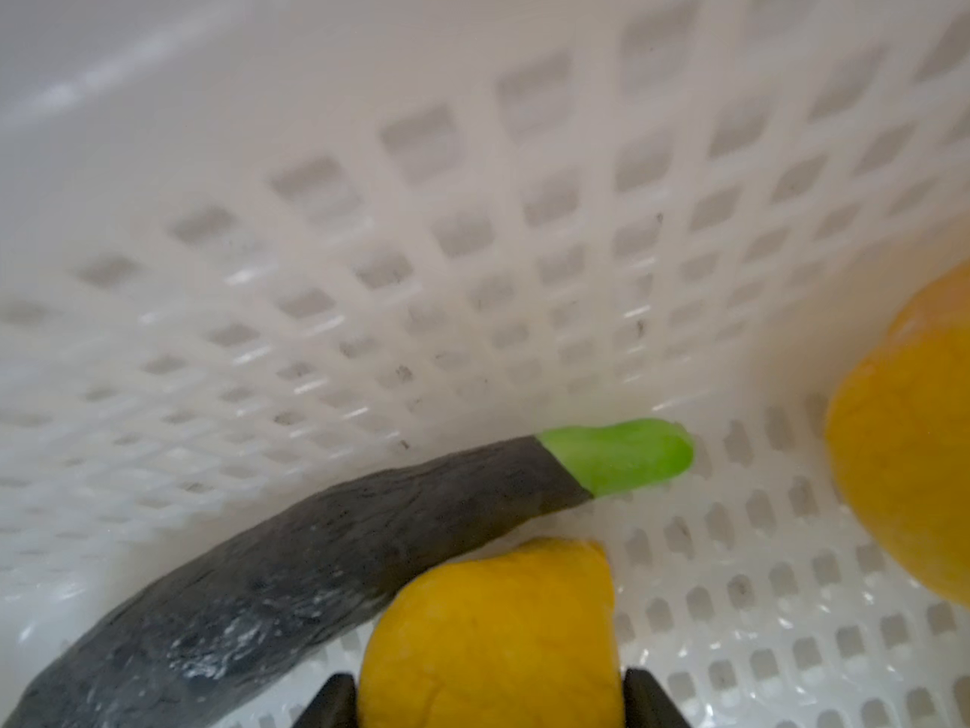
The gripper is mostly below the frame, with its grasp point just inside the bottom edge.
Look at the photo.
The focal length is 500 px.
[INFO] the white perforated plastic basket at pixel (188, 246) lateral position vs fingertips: Left 2.9 cm
